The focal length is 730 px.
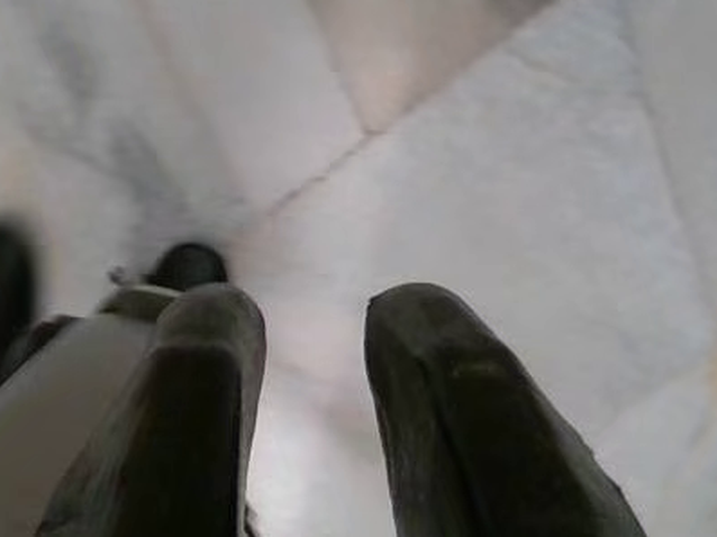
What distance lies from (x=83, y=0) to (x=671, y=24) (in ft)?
1.611

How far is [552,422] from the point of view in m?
0.072

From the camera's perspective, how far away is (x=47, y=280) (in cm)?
60.9

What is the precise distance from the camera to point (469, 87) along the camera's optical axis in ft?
2.050

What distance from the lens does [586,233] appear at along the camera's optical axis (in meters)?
0.653

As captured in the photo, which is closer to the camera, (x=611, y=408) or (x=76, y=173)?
(x=76, y=173)

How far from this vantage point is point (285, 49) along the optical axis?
0.604m

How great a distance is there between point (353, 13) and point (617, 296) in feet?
1.099

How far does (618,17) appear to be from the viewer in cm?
62.9

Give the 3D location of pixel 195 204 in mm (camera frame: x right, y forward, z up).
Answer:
(-142, 615, 55)

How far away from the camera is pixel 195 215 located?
617 millimetres

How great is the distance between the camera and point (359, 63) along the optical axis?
61.2 cm

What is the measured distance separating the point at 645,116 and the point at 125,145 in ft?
1.458

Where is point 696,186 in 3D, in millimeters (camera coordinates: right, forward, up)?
(287, 656, 70)

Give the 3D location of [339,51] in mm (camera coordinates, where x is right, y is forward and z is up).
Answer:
(-17, 609, 182)

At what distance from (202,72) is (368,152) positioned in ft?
0.513

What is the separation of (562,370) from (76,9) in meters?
0.525

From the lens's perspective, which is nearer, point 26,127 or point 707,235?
point 26,127

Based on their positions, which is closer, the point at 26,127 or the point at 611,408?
the point at 26,127

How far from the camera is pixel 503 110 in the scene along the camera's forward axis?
0.631m

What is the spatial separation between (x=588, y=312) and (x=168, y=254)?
37.1 cm
